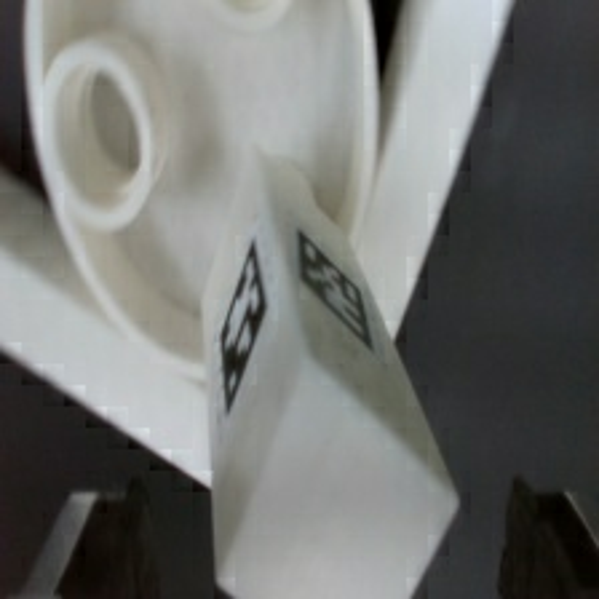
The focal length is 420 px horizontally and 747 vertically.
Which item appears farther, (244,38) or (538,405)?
(538,405)

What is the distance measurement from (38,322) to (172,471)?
0.069m

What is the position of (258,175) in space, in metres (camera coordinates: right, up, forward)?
(-0.013, 0.019, 0.117)

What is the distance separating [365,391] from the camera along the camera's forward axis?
0.271 ft

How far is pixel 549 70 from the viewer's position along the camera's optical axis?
15.2 centimetres

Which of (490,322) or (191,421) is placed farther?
(490,322)

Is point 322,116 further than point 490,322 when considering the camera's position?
No

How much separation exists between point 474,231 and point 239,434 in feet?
0.370

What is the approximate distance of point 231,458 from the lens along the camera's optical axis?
93mm

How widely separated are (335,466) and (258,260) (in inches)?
1.49

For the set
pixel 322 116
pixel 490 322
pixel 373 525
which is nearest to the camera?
pixel 373 525

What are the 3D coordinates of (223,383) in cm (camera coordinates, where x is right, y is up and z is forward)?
(-2.0, -1.3, 10.7)

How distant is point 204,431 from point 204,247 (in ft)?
0.123

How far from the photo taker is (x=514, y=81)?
0.152 m

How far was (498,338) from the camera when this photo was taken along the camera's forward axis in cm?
17.5

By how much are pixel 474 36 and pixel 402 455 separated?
3.04 inches

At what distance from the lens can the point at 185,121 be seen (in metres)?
0.145

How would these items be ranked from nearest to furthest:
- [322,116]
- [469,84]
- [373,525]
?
[373,525], [469,84], [322,116]

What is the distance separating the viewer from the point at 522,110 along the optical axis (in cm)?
15.5

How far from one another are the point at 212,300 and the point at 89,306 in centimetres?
4.4

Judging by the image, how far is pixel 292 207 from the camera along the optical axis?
0.369 feet

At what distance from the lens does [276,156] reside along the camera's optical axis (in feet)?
0.489

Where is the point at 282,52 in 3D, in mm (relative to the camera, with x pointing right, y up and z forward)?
(-7, 45, 141)
